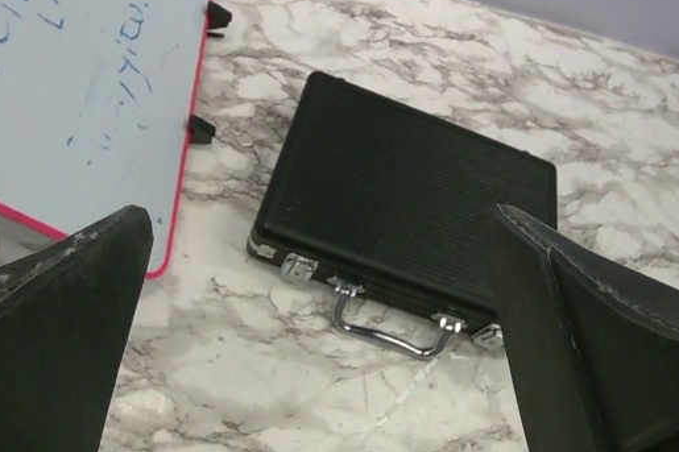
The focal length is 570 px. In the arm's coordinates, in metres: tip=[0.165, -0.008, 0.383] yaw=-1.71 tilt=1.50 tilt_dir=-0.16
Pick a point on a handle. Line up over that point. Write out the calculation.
Handle: at (348, 290)
Where the gripper would land: (195, 441)
Error right in the image ≈ 0.115 m
Error up in the image ≈ 0.122 m
Image right, in the arm's axes = (cos(yaw), sin(yaw)) = (cos(-1.71), sin(-1.71)) = (-0.139, -0.990)
Image up, in the arm's axes = (-sin(yaw), cos(yaw)) = (0.990, -0.139)
Move = error right · image right + error up · image up = 0.115 · (-0.139, -0.990) + 0.122 · (0.990, -0.139) = (0.105, -0.131) m
Goal = tip + move = (0.165, -0.008) + (0.105, -0.131) = (0.270, -0.139) m
Length of the move = √(0.105² + (-0.131)²) = 0.168 m
Lined up before moving (within 0.02 m)? 0.168 ≥ 0.02, so no
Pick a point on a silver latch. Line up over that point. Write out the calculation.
Silver latch: at (298, 266)
Where the gripper would land: (195, 441)
Error right in the image ≈ 0.067 m
Error up in the image ≈ 0.136 m
Image right, in the arm's axes = (cos(yaw), sin(yaw)) = (cos(-1.71), sin(-1.71)) = (-0.139, -0.990)
Image up, in the arm's axes = (-sin(yaw), cos(yaw)) = (0.990, -0.139)
Move = error right · image right + error up · image up = 0.067 · (-0.139, -0.990) + 0.136 · (0.990, -0.139) = (0.125, -0.085) m
Goal = tip + move = (0.165, -0.008) + (0.125, -0.085) = (0.290, -0.093) m
Length of the move = √(0.125² + (-0.085)²) = 0.151 m
Lined up before moving (within 0.02 m)? 0.151 ≥ 0.02, so no
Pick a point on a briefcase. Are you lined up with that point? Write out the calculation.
Briefcase: at (390, 181)
Where the gripper would land: (195, 441)
Error right in the image ≈ 0.148 m
Error up in the image ≈ 0.224 m
Image right, in the arm's axes = (cos(yaw), sin(yaw)) = (cos(-1.71), sin(-1.71)) = (-0.139, -0.990)
Image up, in the arm's axes = (-sin(yaw), cos(yaw)) = (0.990, -0.139)
Move = error right · image right + error up · image up = 0.148 · (-0.139, -0.990) + 0.224 · (0.990, -0.139) = (0.201, -0.178) m
Goal = tip + move = (0.165, -0.008) + (0.201, -0.178) = (0.366, -0.186) m
Length of the move = √(0.201² + (-0.178)²) = 0.268 m
Lined up (within 0.02 m)? 0.268 ≥ 0.02, so no
